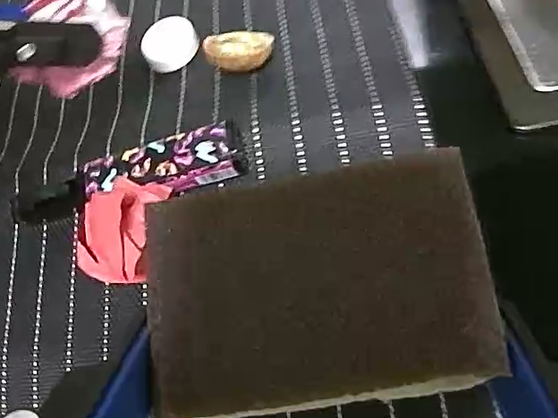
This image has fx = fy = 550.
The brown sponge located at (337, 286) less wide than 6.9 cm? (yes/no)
Yes.

